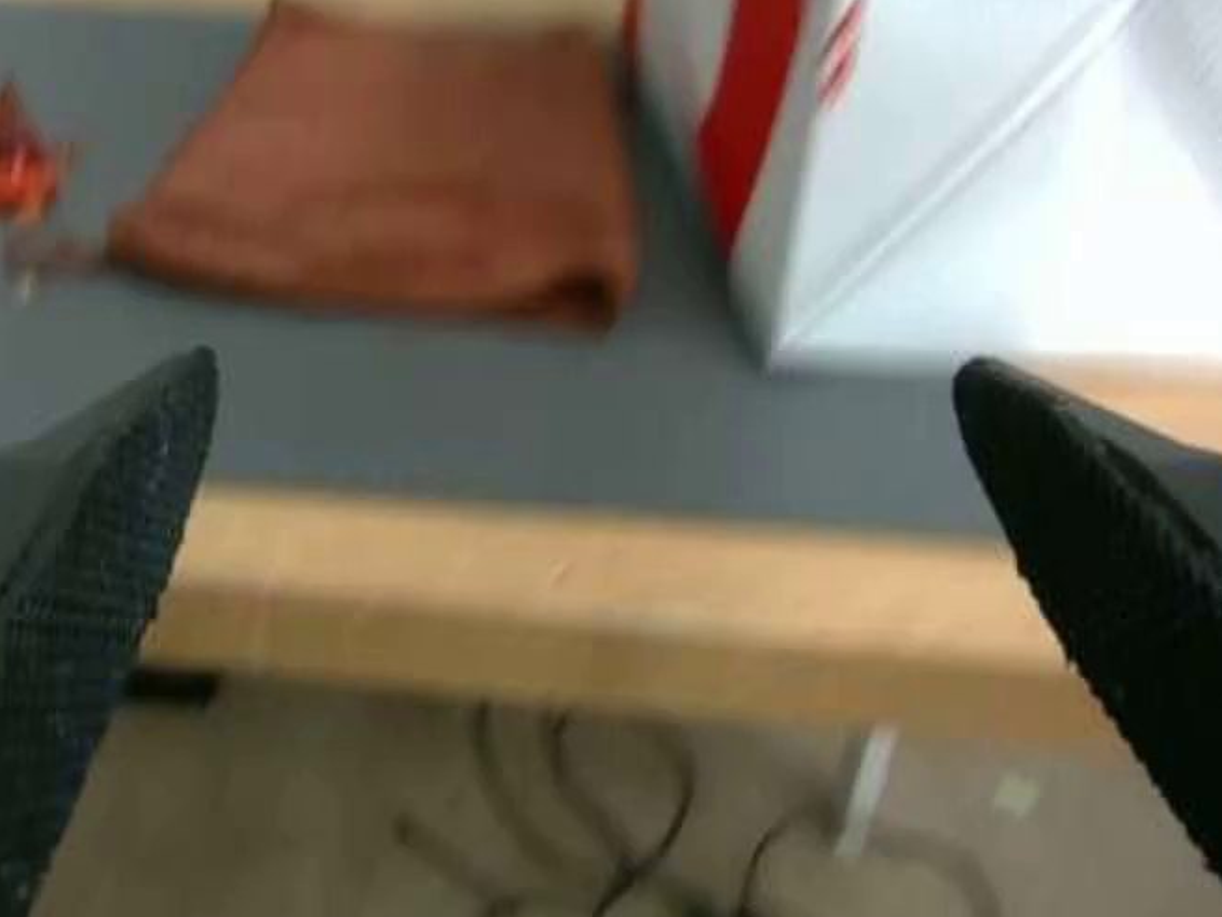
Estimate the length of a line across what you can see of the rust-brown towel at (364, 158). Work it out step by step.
Real size ~ 20.4 cm
Edge pixels: (183, 141), (630, 184)
Size in the image = sqrt((630 - 183)**2 + (184 - 141)**2) = 449 px
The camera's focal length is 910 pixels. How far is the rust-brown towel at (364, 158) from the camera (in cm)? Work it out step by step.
Depth = focal length * real size / size in the image = 910 * 20.4 / 449 = 41.3 cm
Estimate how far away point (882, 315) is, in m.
0.299
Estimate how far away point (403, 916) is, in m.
1.009
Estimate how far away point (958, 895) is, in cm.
104.6
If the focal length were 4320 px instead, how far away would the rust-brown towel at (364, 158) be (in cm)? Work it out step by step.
Depth = focal length * real size / size in the image = 4320 * 20.4 / 449 = 196.3 cm
